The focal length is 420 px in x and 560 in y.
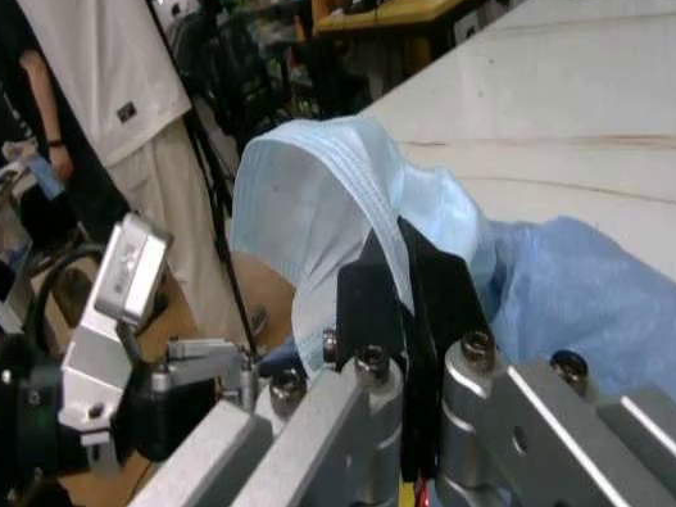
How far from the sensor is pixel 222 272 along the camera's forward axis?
1.470 metres

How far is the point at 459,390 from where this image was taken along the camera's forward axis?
0.087 metres

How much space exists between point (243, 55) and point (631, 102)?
329.0cm

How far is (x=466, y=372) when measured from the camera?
0.087m

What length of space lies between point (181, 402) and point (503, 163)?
0.440m

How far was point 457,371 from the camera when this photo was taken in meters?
0.087

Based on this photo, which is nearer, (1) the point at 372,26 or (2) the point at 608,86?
(2) the point at 608,86

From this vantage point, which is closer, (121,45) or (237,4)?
(121,45)

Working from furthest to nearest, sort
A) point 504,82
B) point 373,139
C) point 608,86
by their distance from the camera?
point 504,82, point 608,86, point 373,139

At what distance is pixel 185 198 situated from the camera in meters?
1.325

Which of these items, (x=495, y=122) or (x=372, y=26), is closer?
(x=495, y=122)

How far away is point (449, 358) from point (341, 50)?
247.6 cm

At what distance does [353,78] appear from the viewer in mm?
2438

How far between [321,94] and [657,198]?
7.525ft

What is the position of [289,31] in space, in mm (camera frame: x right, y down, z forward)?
(-386, -1332, 3306)

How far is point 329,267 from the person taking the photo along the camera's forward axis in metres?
0.175

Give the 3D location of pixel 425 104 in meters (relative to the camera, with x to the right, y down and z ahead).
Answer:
(0.162, -0.206, 0.759)

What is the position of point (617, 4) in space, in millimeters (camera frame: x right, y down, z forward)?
(511, -341, 732)

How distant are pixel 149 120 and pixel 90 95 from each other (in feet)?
0.500

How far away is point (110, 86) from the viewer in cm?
116.6

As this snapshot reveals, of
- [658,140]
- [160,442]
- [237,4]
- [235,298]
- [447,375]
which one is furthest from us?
[237,4]

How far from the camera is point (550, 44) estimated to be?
728 millimetres

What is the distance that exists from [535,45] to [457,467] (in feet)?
2.645
